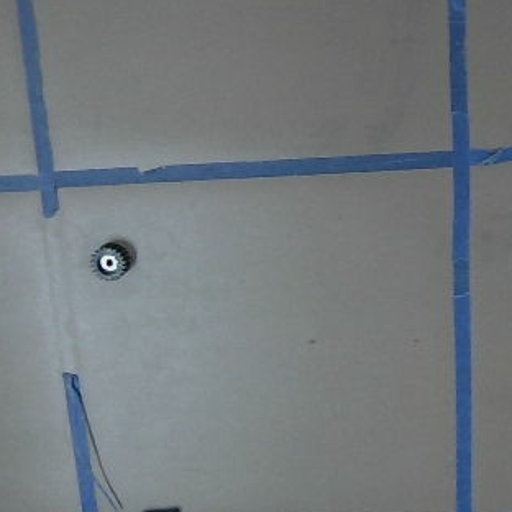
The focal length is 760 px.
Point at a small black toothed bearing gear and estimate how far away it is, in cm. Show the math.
Pixel: (115, 258)
Edges: (97, 274), (128, 243)
Size in the image = √((128 - 97)² + (274 - 243)²) = 44 px
Real size ≈ 2.6 cm
Depth = focal length × real size / size in the image = 760 × 2.6 / 44 = 44.9 cm
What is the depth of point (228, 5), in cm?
43.1
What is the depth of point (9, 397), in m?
0.49
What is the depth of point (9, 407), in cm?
48.7
